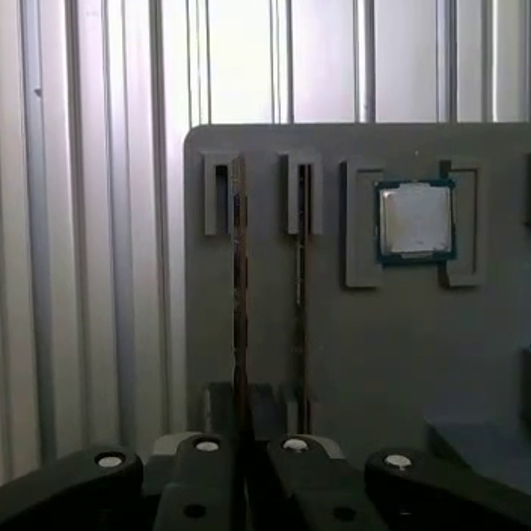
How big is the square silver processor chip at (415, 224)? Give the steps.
Physical size ~ 3.6 cm
Opposite edges: (414, 182), (416, 260)
Apparent size = sqrt((416 - 414)**2 + (260 - 182)**2) = 78 px
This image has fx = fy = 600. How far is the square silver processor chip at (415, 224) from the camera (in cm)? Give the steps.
Depth = focal length * physical size / apparent size = 600 * 3.6 / 78 = 27.7 cm
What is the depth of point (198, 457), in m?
0.113
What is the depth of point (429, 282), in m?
0.281
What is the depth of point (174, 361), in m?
0.287
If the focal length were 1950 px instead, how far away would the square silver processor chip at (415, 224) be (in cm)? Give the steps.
Depth = focal length * physical size / apparent size = 1950 * 3.6 / 78 = 90.0 cm
